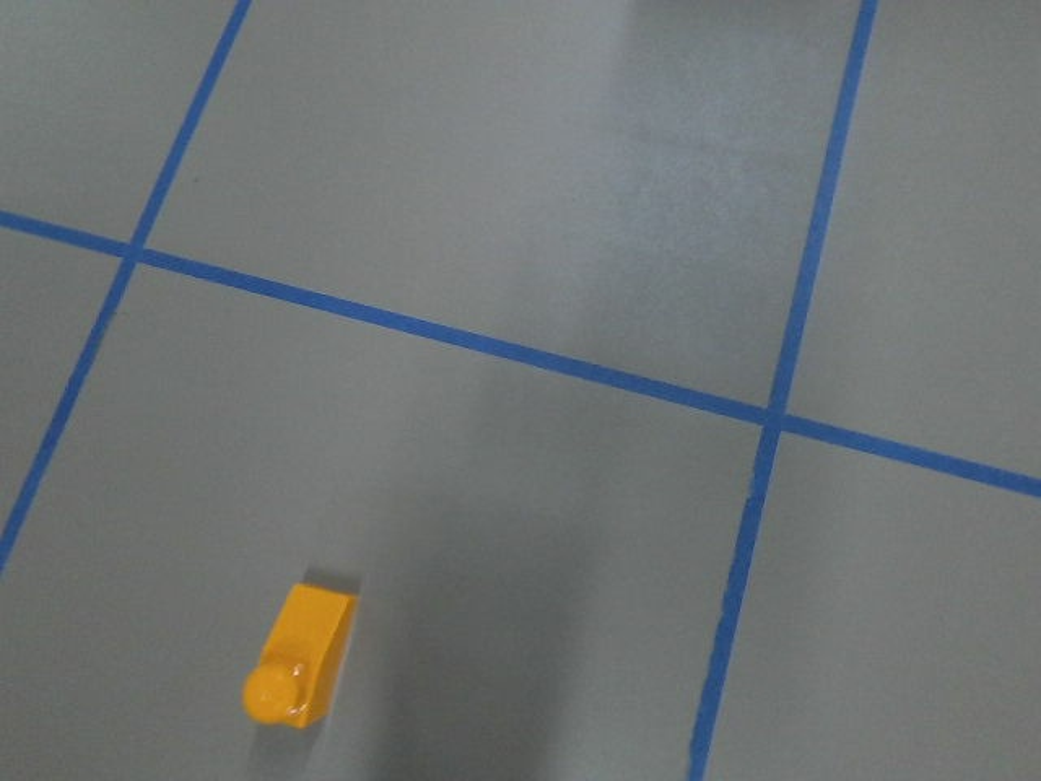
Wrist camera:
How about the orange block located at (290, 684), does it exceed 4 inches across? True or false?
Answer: false
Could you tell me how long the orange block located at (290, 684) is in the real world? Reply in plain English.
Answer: I make the orange block located at (290, 684) about 2.7 inches.
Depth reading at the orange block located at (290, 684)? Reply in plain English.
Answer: Roughly 13.9 inches from the viewpoint.
